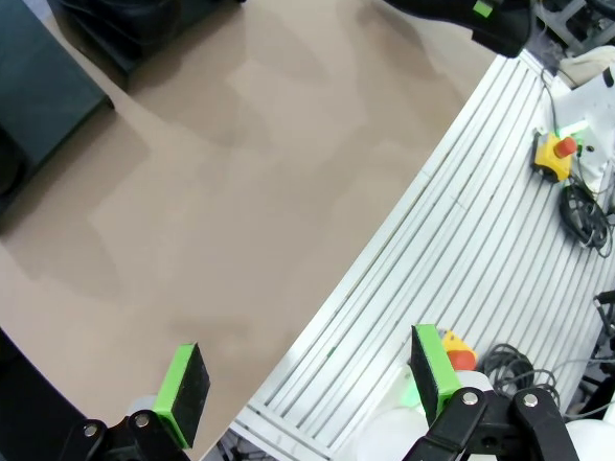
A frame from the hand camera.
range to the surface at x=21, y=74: 12.8 in.
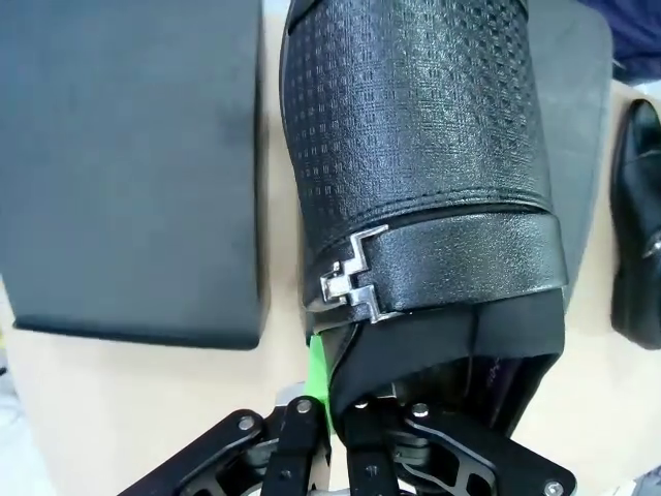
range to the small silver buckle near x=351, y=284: 3.6 in.
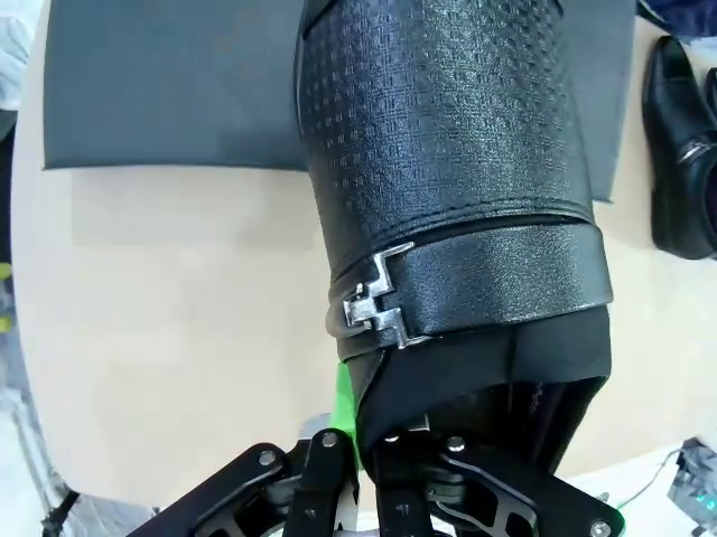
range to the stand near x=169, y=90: 8.9 in.
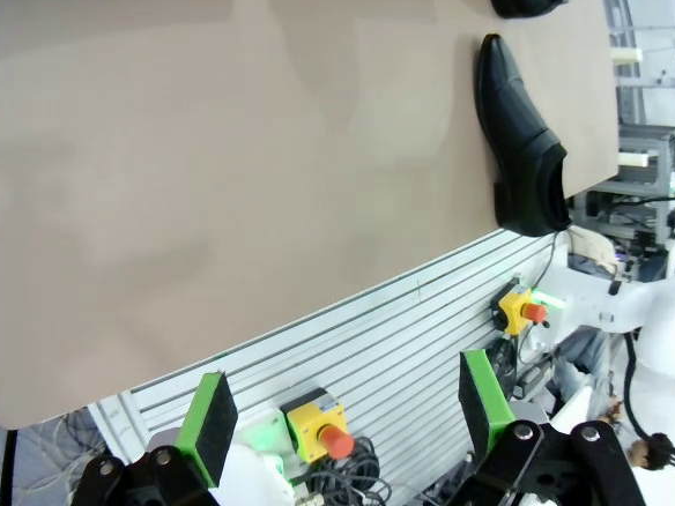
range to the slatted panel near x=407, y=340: 27.7 in.
